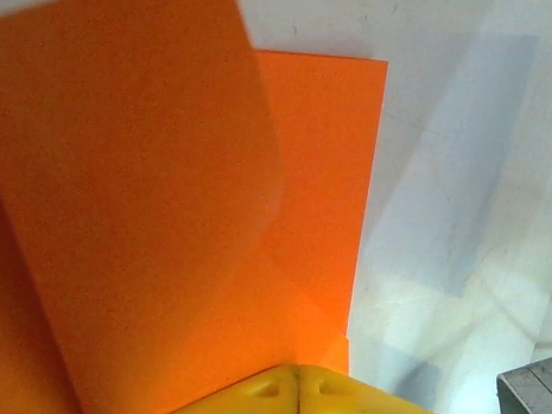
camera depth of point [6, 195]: 0.044 metres
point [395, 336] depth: 0.144 metres
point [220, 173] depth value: 0.064 metres
